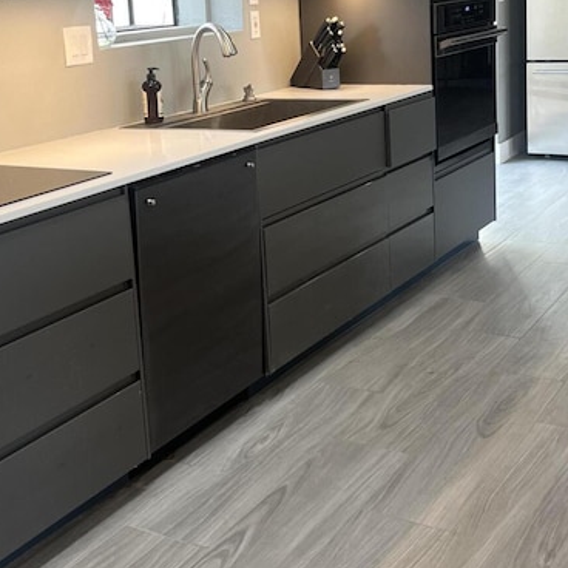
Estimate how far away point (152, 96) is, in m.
3.432
